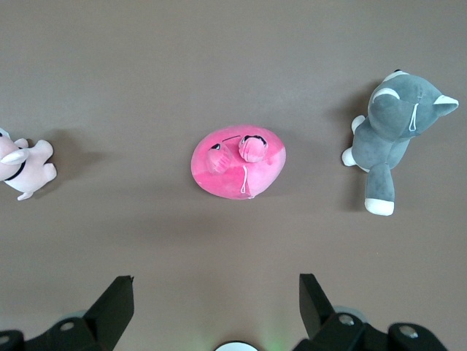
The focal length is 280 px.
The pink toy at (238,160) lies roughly 34.2 cm from the fingertips.
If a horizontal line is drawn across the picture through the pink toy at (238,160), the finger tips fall below it.
